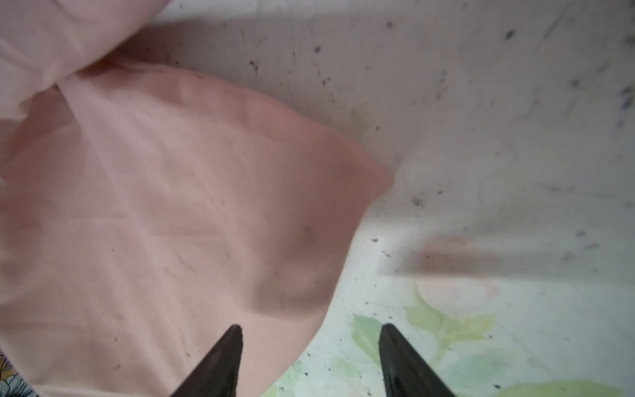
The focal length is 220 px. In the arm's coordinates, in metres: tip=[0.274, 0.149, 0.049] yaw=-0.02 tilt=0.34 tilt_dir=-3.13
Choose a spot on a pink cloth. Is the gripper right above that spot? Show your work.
Pink cloth: at (184, 204)
Going straight down, the gripper lands at: (328, 282)
Error right in the picture ≈ -0.068 m
Error up in the picture ≈ 0.042 m
Picture right, in the arm's axes = (cos(yaw), sin(yaw)) = (cos(-0.02), sin(-0.02)) = (1.000, -0.020)
Picture up, in the arm's axes = (-sin(yaw), cos(yaw)) = (0.020, 1.000)
Move = error right × picture right + error up × picture up = -0.068 × (1.000, -0.020) + 0.042 × (0.020, 1.000) = (-0.067, 0.043) m
Target = tip + move = (0.274, 0.149) + (-0.067, 0.043) = (0.207, 0.192) m
Distance to move = √((-0.067)² + 0.043²) = 0.080 m
Lined up (within 0.02 m)? 0.080 ≥ 0.02, so no
